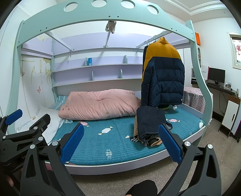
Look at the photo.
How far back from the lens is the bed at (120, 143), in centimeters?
Close to 66.5 centimeters.

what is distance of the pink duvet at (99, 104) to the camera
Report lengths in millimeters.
Somewhere near 1024 millimeters.

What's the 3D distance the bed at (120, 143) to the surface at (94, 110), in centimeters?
~47.6 centimeters

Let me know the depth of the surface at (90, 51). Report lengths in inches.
Its depth is about 53.2 inches.

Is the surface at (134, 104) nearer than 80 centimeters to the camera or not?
No

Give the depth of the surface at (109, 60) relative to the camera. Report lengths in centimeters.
Close to 144.4 centimeters.

